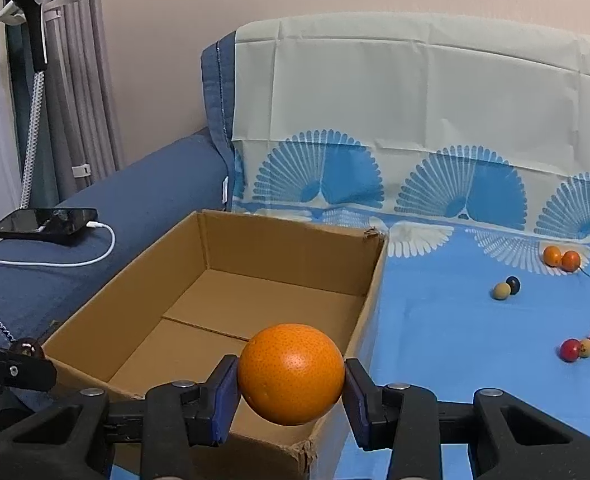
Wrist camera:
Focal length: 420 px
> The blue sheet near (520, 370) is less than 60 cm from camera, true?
yes
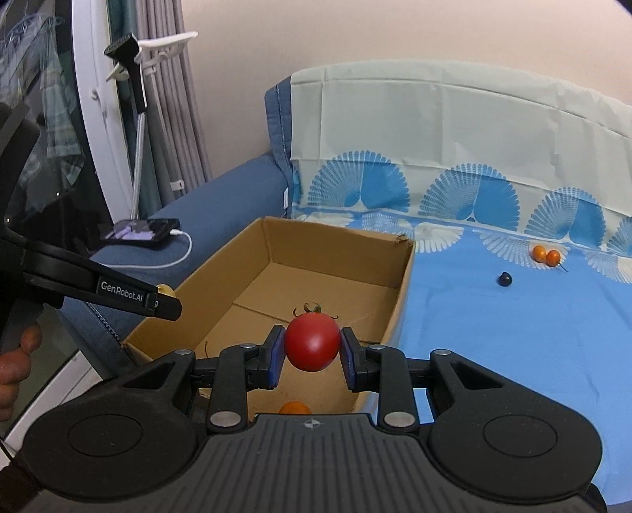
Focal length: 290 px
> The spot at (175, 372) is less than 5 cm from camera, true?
no
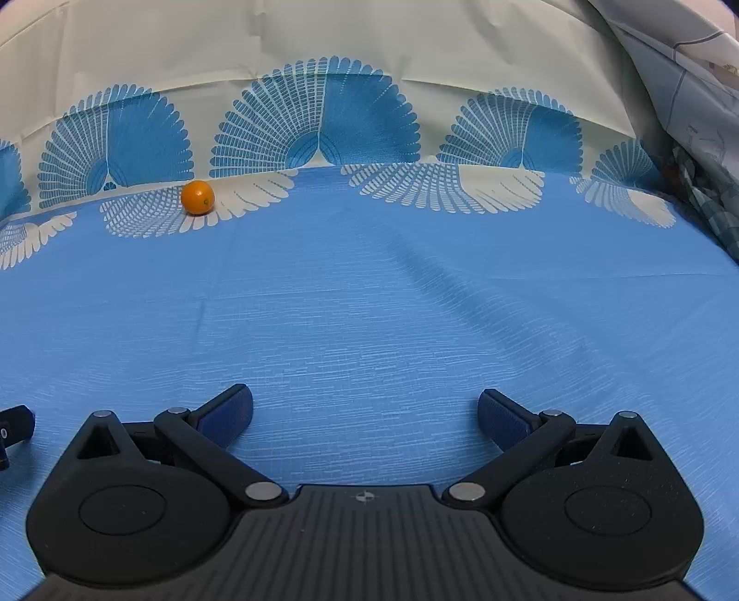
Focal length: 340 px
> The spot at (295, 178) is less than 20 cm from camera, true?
no
